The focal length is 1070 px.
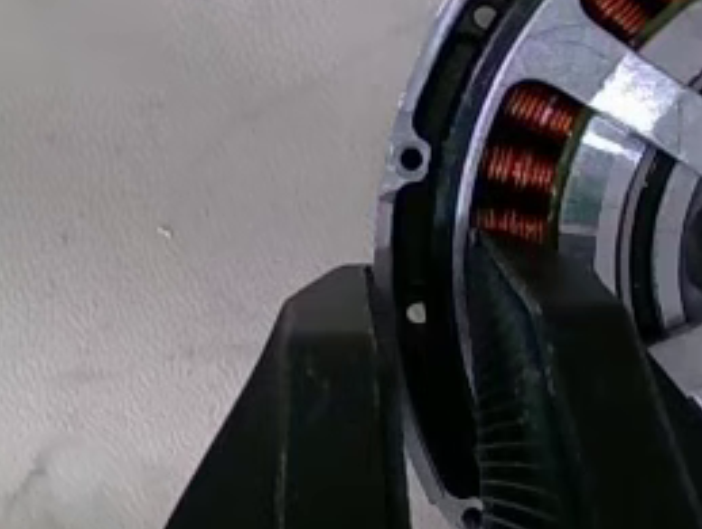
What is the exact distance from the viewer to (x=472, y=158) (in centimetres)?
10.0

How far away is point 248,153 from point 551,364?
7.8cm

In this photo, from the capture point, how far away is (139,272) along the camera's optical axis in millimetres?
145

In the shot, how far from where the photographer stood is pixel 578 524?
65 millimetres

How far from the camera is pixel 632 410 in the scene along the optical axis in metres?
0.069

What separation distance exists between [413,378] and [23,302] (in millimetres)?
66

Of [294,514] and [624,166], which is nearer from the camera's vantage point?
[294,514]

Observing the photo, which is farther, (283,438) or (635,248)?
(635,248)

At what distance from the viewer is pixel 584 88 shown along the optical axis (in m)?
0.096

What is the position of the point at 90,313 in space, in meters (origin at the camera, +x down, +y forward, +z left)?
(0.007, 0.146, 0.035)

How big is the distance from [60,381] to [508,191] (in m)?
0.075

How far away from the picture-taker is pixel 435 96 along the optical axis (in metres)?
0.102

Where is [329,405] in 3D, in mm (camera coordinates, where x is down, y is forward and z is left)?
(9, 71, 1)

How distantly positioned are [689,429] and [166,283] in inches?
3.52

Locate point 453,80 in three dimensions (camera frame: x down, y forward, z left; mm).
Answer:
(-17, 101, -10)

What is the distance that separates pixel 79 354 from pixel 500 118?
0.244 feet

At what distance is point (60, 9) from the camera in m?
0.140

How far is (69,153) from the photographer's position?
0.470 feet

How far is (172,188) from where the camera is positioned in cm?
14.3
